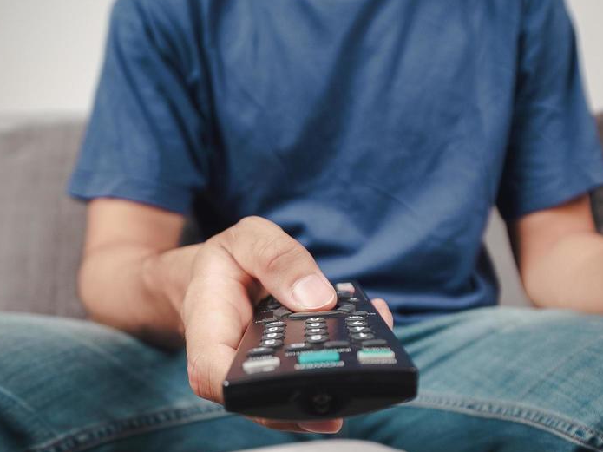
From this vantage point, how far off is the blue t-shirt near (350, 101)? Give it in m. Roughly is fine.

0.71 m

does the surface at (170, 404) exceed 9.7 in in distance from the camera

yes

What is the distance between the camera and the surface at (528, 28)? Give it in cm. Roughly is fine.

76 cm

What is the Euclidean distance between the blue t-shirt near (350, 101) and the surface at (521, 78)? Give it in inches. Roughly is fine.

7 in

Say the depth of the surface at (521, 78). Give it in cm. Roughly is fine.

76 cm

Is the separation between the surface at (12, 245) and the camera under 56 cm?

no

